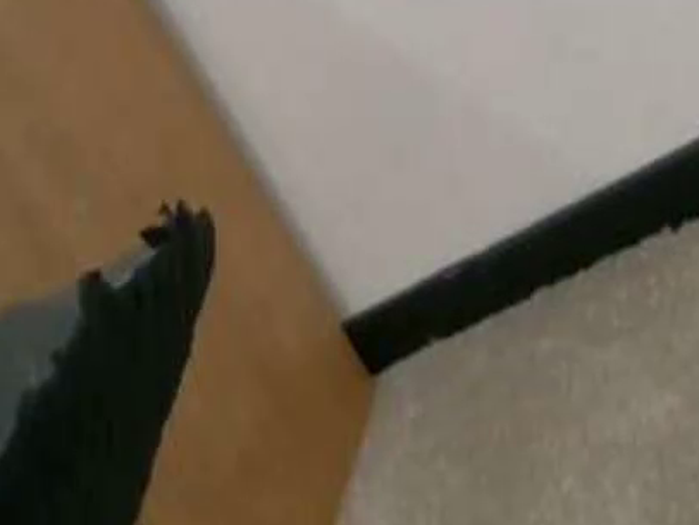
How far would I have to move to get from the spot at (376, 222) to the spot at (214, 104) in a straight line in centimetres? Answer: about 15.9 centimeters
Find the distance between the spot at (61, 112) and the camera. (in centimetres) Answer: about 61.9 centimeters
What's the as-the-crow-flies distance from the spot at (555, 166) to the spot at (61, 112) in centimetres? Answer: about 37.5 centimeters
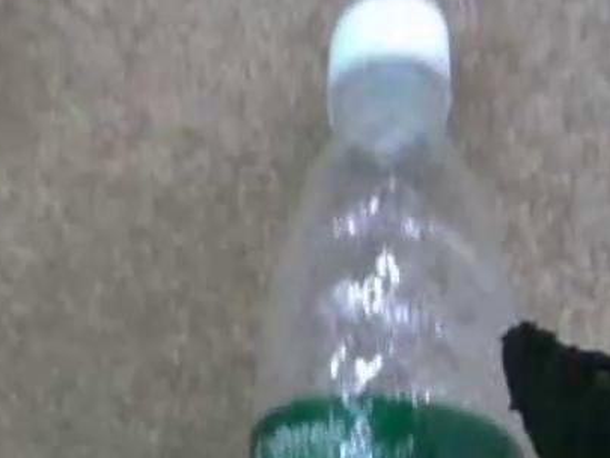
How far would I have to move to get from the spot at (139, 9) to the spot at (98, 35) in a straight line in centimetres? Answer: about 1.5 centimeters
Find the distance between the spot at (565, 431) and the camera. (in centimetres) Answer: about 11.5 centimeters
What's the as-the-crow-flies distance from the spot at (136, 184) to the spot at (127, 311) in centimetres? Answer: about 3.0 centimeters
